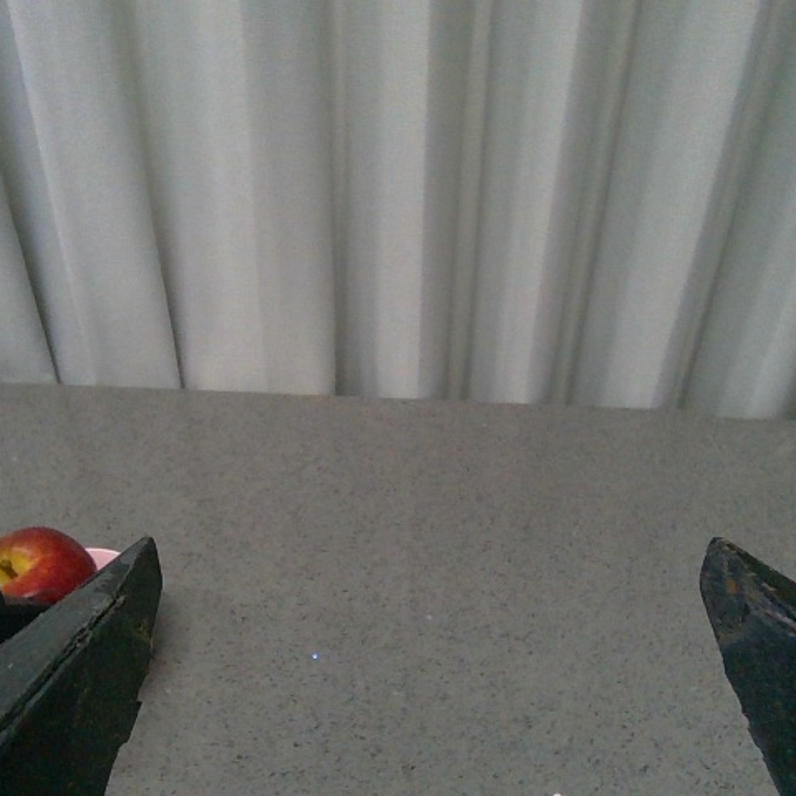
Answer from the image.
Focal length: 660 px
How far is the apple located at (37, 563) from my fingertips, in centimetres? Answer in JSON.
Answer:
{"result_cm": 34}
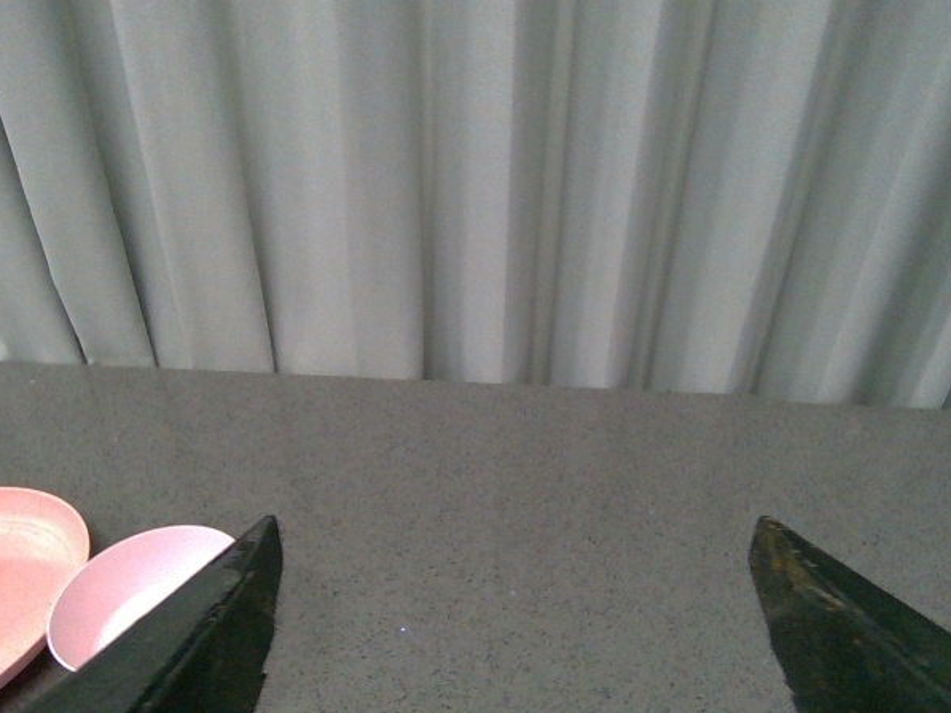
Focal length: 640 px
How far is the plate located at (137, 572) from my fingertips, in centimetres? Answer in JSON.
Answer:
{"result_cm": 43}
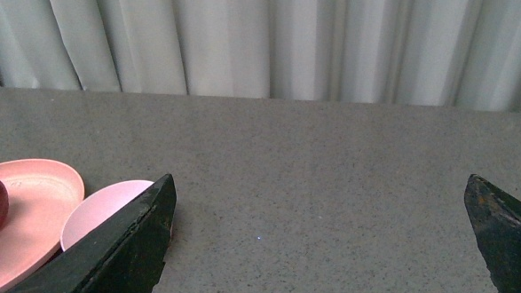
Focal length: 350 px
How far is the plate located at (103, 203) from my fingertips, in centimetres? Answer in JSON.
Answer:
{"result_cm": 42}
